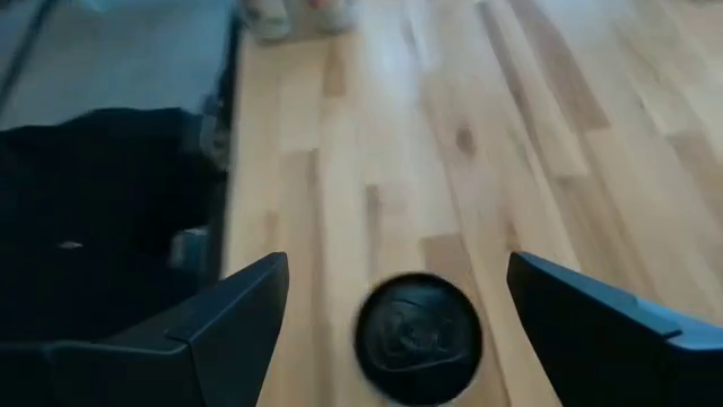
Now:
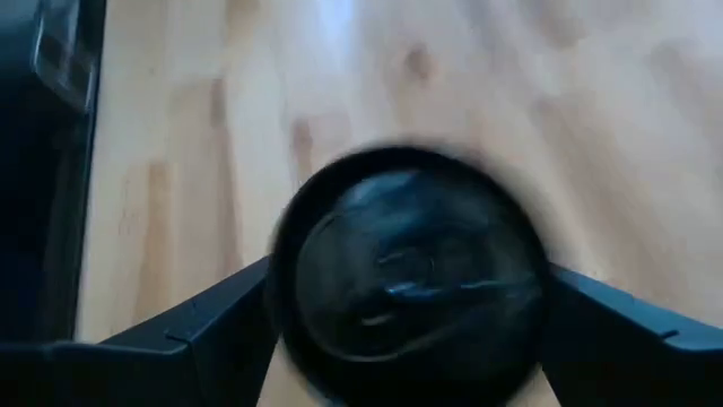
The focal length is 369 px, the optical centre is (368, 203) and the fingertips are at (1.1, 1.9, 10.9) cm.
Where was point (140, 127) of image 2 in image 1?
[260, 183]
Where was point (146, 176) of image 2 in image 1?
[263, 221]
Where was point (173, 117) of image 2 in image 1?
[282, 177]
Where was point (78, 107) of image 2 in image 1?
[223, 169]
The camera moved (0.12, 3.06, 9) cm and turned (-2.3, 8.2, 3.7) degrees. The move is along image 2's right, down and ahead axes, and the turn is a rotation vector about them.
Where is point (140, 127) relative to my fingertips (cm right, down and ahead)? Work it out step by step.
Match in image 1: (260, 183)
Lens distortion: small
With the camera's turn undone = (260, 183) rotated by (2.3, -8.2, -3.7) degrees = (198, 176)
Parallax in x = 198 − 140 = 58 px
Pixels from centre = 198 − 368 = -170 px
Depth = (focal length × move right − pixels from centre × move ahead) ÷ parallax = (369 × 0.12 − (-170) × 9) ÷ 58 = (44.28 − (-1530)) ÷ 58 = 1574.28 ÷ 58 = 27.1 cm
Right of the camera ≈ -16.9 cm
Down from the camera ≈ -5.6 cm
From the fingertips = (right, down, depth) − fingertips = (-16.9, -5.6, 27.1) − (1.1, 1.9, 10.9) = (-18.0, -7.5, 16.2) cm
Would the fingertips close on that exact spot? no
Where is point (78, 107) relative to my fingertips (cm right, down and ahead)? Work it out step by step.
Match in image 1: (223, 169)
Lens distortion: small
With the camera's turn undone = (223, 169) rotated by (2.3, -8.2, -3.7) degrees = (155, 163)
Parallax in x = 155 − 78 = 77 px
Pixels from centre = 155 − 368 = -213 px
Depth = (focal length × move right − pixels from centre × move ahead) ÷ parallax = (369 × 0.12 − (-213) × 9) ÷ 77 = (44.28 − (-1917)) ÷ 77 = 1961.28 ÷ 77 = 25.5 cm
Right of the camera ≈ -20.4 cm
Down from the camera ≈ -6.7 cm
From the fingertips = (right, down, depth) − fingertips = (-20.4, -6.7, 25.5) − (1.1, 1.9, 10.9) = (-21.5, -8.6, 14.6) cm
Would the fingertips close on that exact spot? no
